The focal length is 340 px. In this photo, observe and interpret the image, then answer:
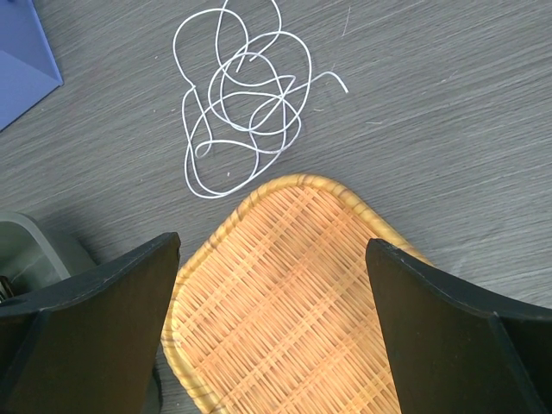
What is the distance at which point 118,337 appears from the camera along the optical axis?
0.309 feet

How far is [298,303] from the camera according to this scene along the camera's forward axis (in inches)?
10.26

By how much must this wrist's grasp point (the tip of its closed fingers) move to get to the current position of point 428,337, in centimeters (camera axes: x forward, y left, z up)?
(-6.0, -4.3, -1.7)

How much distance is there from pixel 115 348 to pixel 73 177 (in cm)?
31.9

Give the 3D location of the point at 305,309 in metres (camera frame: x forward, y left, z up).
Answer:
(0.259, -0.022, -0.079)

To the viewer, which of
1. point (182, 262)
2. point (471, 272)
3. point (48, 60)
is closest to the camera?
point (471, 272)

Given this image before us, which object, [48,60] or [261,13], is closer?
[261,13]

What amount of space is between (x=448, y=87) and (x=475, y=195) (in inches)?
3.35

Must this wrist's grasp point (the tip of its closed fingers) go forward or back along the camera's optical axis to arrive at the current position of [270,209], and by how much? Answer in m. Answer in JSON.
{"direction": "forward", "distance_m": 0.115}

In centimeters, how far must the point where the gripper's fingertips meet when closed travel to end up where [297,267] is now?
11.8

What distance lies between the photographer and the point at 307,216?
0.850 ft

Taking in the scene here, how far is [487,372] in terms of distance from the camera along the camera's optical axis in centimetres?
6.5

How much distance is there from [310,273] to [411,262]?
154 millimetres

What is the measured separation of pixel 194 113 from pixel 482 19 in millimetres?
250

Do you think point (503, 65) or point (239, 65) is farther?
point (239, 65)

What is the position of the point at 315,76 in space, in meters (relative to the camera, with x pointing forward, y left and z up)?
(0.288, -0.032, 0.112)

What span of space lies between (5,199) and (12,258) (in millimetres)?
82

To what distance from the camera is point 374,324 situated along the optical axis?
23.9cm

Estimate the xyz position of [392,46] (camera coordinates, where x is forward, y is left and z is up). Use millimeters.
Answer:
(272, -94, 130)

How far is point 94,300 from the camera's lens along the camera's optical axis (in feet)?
0.268

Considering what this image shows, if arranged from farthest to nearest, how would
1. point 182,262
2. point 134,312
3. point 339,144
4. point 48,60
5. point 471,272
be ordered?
point 48,60
point 182,262
point 339,144
point 471,272
point 134,312

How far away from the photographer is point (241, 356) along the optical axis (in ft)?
0.869

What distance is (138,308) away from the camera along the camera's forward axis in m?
0.108

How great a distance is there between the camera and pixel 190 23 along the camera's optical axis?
0.334 metres

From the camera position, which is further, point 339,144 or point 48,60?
point 48,60

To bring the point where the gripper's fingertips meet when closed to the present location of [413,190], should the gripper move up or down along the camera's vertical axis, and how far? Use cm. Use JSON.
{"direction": "up", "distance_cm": 3.0}

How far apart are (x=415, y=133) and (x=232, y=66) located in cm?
17.4
